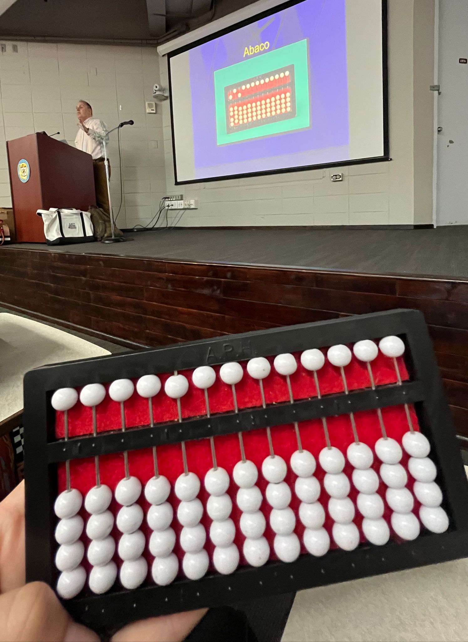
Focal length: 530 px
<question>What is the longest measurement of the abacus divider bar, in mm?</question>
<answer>I'd guess 138 mm.</answer>
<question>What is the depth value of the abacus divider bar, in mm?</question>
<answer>193 mm.</answer>
